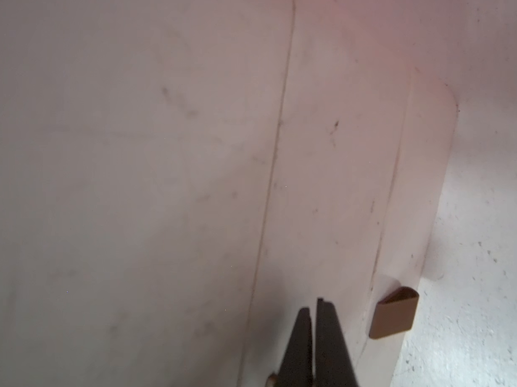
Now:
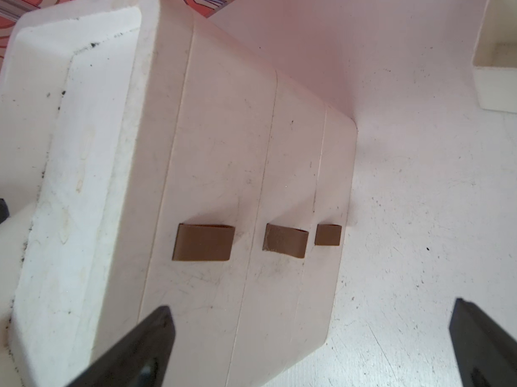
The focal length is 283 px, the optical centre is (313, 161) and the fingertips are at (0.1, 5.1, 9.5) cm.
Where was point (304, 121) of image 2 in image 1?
[363, 113]
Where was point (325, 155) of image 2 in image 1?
[402, 177]
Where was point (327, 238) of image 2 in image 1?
[392, 324]
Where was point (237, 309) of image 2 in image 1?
out of view
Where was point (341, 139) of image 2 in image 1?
[429, 136]
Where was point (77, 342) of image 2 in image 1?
out of view
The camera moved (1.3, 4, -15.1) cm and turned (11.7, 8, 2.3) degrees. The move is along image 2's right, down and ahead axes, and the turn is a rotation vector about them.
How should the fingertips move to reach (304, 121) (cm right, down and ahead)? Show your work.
Same point in image 1: (363, 113)
Lens distortion: small
With the camera's turn undone = (363, 113) rotated by (-11.7, -8, -2.3) degrees = (322, 170)
Parallax in y = 170 - 121 = 49 px
Pixels from centre = 170 - 161 = 9 px
Depth = (focal length * move down - pixels from centre * move ahead) / parallax = (283 * 4 - 9 * (-15.1)) / 49 = (1132 - (-135.9)) / 49 = 1267.9 / 49 = 25.9 cm
Right of the camera ≈ -0.8 cm
Down from the camera ≈ -3.4 cm
Offset = (right, down, depth) - fingertips = (-0.8, -3.4, 25.9) - (0.1, 5.1, 9.5) = (-0.9, -8.5, 16.4) cm
Between the fingers? no
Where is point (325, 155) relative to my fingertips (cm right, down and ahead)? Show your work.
Same point in image 1: (402, 177)
Lens distortion: small
With the camera's turn undone = (402, 177) rotated by (-11.7, -8, -2.3) degrees = (364, 232)
Parallax in y = 232 - 155 = 77 px
Pixels from centre = 232 - 161 = 71 px
Depth = (focal length * move down - pixels from centre * move ahead) / parallax = (283 * 4 - 71 * (-15.1)) / 77 = (1132 - (-1072.1)) / 77 = 2204.1 / 77 = 28.6 cm
Right of the camera = (x - centre x) * depth / focal length = (325 - 313) * 28.6 / 283 = 1.2 cm
Down from the camera = (y - centre y) * depth / focal length = (155 - 161) * 28.6 / 283 = -0.6 cm
Offset = (right, down, depth) - fingertips = (1.2, -0.6, 28.6) - (0.1, 5.1, 9.5) = (1.1, -5.7, 19.1) cm
Between the fingers? no
